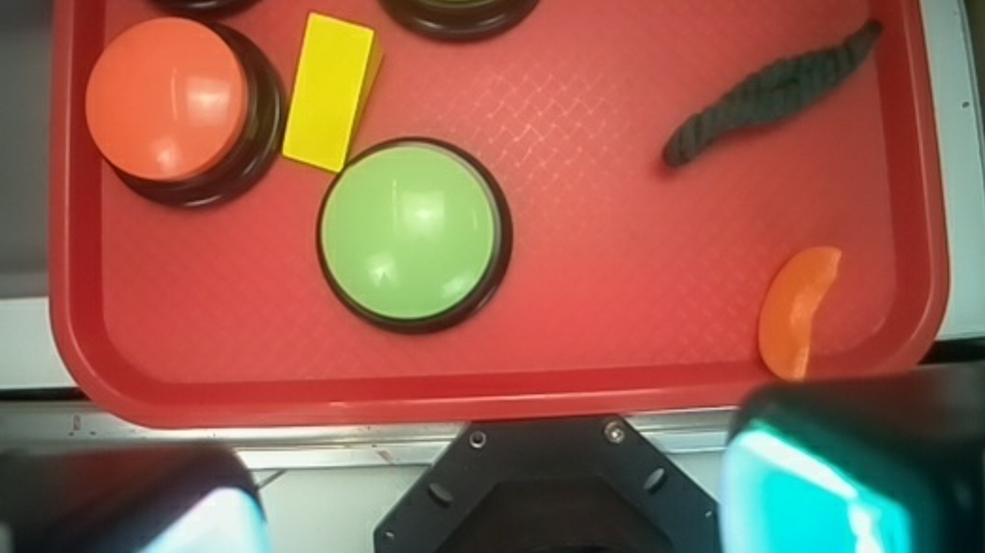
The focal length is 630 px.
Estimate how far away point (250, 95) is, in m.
0.271
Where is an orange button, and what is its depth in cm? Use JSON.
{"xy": [170, 102], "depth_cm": 26.4}
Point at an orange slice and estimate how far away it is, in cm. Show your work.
Location: (799, 310)
Opposite edges: (773, 373), (812, 248)
Apparent span = sqrt((812 - 773)^2 + (373 - 248)^2) = 131 px
True span ≈ 6.1 cm
Distance from the camera = focal length * true span / apparent span = 630 * 6.1 / 131 = 29.3 cm
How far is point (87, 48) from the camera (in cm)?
29.3
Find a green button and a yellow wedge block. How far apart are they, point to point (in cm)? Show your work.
Green button: at (410, 231), depth ≈ 25.8 cm
Yellow wedge block: at (333, 89), depth ≈ 28.6 cm
Difference across the image ≈ 7.8 cm
Depth difference = 28.6 - 25.8 = 2.8 cm
Total distance = sqrt(difference across the image^2 + depth difference^2) = sqrt(7.8^2 + 2.8^2) = 8.3 cm
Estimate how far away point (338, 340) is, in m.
0.292
